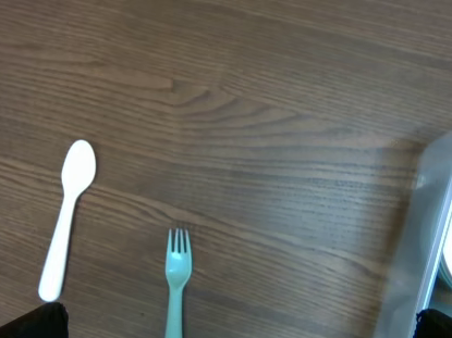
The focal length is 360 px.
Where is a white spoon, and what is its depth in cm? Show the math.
Location: (80, 163)
Opposite edges: (42, 297), (86, 143)
Apparent size = sqrt((86 - 42)^2 + (297 - 143)^2) = 160 px
Actual size ≈ 15.6 cm
Distance from the camera = focal length * actual size / apparent size = 360 * 15.6 / 160 = 35.1 cm
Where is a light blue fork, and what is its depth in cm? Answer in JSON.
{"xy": [179, 255], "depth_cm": 33.7}
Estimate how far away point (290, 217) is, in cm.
34.4
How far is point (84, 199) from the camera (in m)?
0.35
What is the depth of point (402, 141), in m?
0.35
